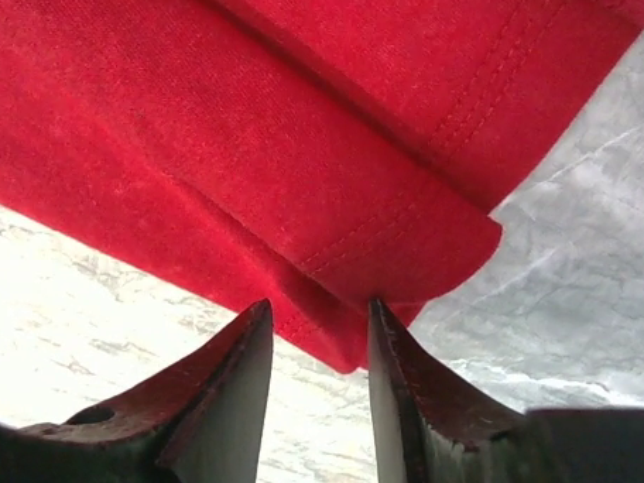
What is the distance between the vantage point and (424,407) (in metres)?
0.078

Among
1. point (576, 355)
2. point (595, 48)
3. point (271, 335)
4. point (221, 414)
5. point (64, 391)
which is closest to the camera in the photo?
point (221, 414)

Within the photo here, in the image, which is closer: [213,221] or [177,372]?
[177,372]

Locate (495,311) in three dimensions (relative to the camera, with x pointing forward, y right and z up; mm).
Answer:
(165, 52, -21)

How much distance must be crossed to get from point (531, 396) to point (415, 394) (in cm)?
12.1

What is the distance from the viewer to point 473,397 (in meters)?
0.083

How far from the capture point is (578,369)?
0.572 ft

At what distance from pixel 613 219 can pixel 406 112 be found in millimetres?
61

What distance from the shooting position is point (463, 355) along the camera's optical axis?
179 mm

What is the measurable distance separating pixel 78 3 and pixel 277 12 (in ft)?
0.137

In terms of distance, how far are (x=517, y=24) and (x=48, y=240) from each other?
14.9cm

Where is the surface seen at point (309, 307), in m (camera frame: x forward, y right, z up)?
(0.164, -0.003, -0.019)

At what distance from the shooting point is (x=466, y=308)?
0.544ft

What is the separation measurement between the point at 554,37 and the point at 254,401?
100 mm

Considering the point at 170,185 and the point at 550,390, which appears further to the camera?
the point at 550,390

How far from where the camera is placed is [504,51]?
0.116 meters

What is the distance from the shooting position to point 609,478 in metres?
0.031

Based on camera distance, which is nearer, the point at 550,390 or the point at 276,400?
the point at 550,390

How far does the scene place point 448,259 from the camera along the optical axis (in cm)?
14.2

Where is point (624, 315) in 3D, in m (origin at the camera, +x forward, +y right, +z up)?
(0.158, 0.088, -0.022)

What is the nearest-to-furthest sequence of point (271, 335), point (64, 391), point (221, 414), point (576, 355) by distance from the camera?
point (221, 414) < point (271, 335) < point (576, 355) < point (64, 391)

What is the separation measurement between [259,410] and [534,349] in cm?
9.2

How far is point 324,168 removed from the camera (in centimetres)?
13.2
